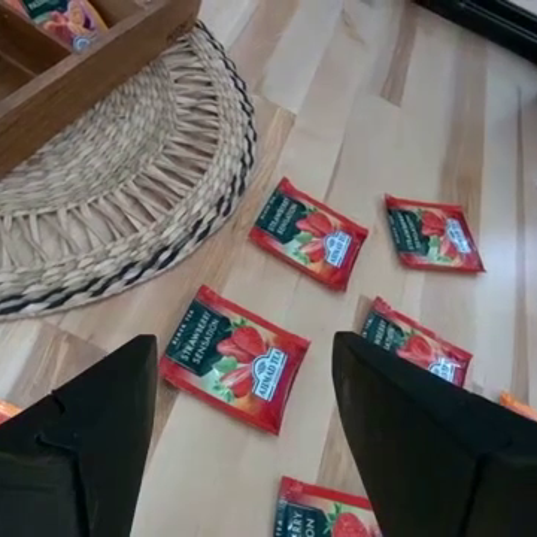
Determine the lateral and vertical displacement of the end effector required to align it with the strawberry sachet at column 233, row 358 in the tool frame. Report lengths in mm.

Right: 6 millimeters, down: 87 millimeters

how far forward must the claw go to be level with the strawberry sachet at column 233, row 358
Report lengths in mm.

About 150 millimeters

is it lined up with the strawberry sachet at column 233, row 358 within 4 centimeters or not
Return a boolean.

False

